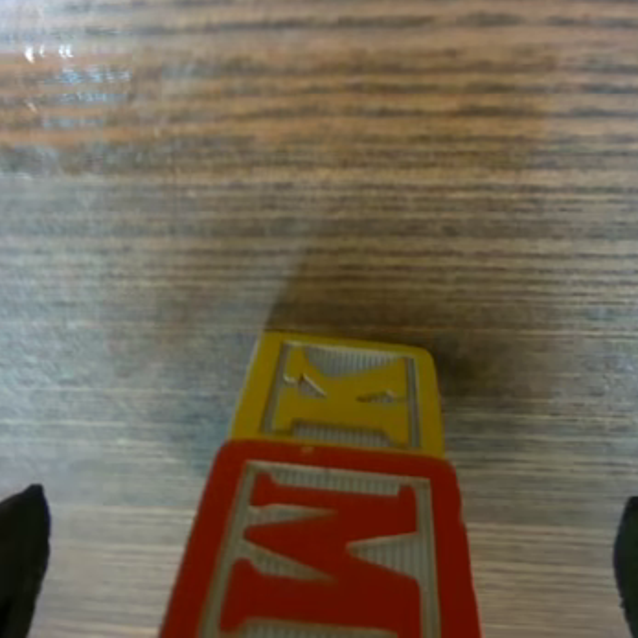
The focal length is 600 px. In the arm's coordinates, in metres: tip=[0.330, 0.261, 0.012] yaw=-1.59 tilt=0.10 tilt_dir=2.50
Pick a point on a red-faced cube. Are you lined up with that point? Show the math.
Red-faced cube: pixel (328, 556)
Where the gripper would land: (339, 430)
Gap right in the image ≈ 0.002 m
Gap up in the image ≈ 0.023 m (measured in the arm's xy plane; from this camera angle, the point appears below the landing spot)
Image right, in the arm's axes = (cos(yaw), sin(yaw)) = (cos(-1.59), sin(-1.59)) = (-0.019, -1.000)
Image up, in the arm's axes = (-sin(yaw), cos(yaw)) = (1.000, -0.019)
Move = gap right · image right + gap up · image up = 0.002 · (-0.019, -1.000) + 0.023 · (1.000, -0.019) = (0.023, -0.002) m
Target = tip + move = (0.330, 0.261) + (0.023, -0.002) = (0.353, 0.259) m
Length of the move = √(0.023² + (-0.002)²) = 0.023 m
Lined up (within 0.02 m)? 0.023 ≥ 0.02, so no
